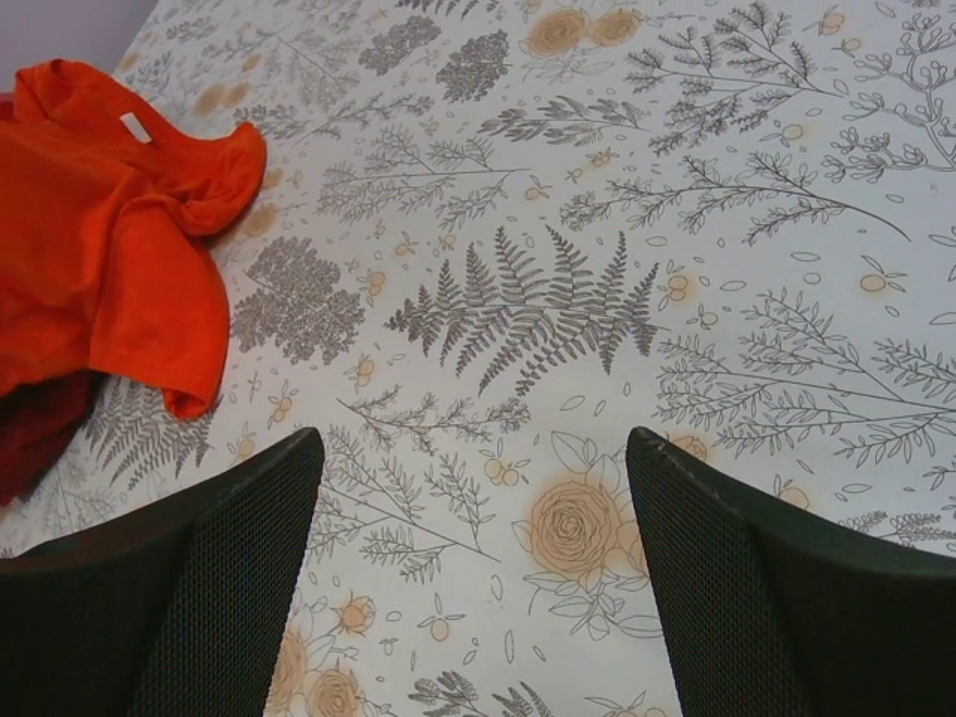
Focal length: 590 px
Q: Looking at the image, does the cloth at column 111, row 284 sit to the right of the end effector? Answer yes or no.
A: No
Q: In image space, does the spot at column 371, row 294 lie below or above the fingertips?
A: The spot at column 371, row 294 appears above the fingertips in the frame.
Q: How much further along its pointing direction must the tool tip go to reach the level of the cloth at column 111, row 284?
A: Still 8.8 inches.
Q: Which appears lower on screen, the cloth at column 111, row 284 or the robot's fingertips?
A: In the photo, the robot's fingertips appear lower than the cloth at column 111, row 284.
